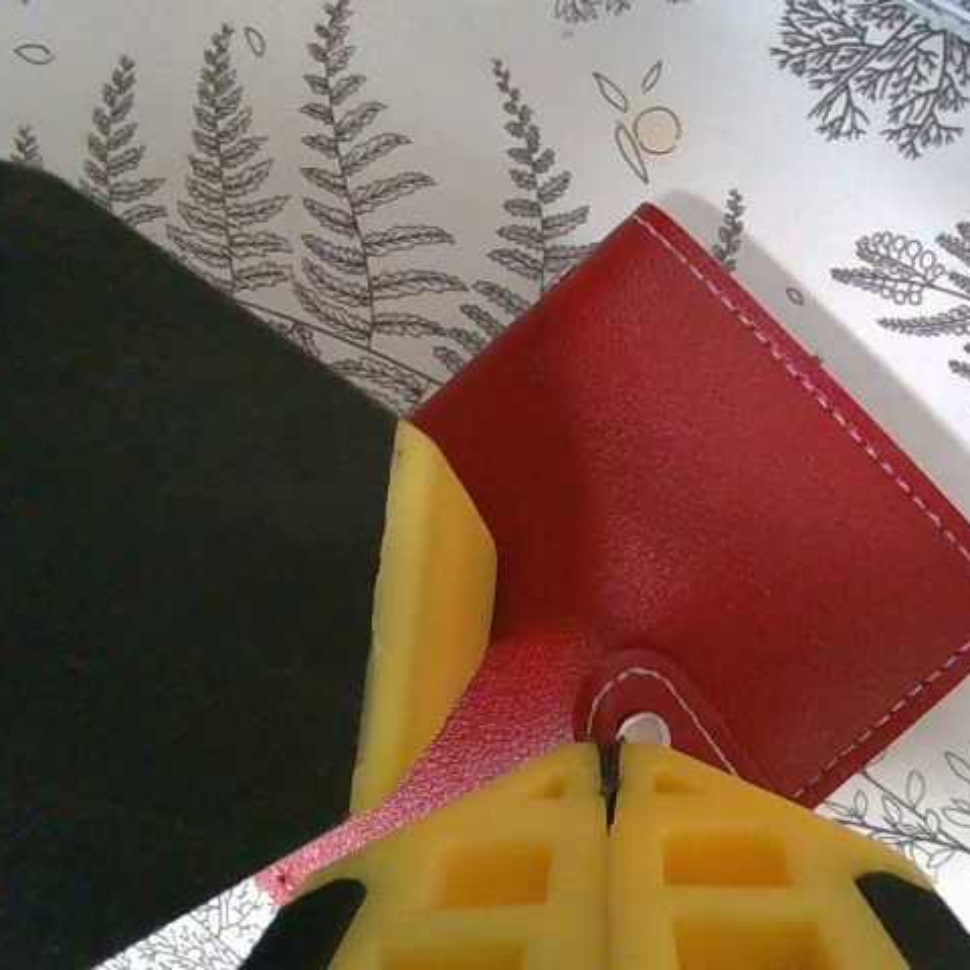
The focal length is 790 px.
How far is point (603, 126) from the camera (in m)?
0.12
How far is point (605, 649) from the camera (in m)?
0.11
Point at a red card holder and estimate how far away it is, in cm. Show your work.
Location: (728, 560)
Endpoints: (368, 838), (849, 399)
Size in pixels = √((849 − 368)² + (838 − 399)²) = 651 px
Physical size ≈ 9.1 cm
Distance = focal length × physical size ÷ size in pixels = 790 × 9.1 ÷ 651 = 11.0 cm
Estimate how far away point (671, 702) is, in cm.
10.4
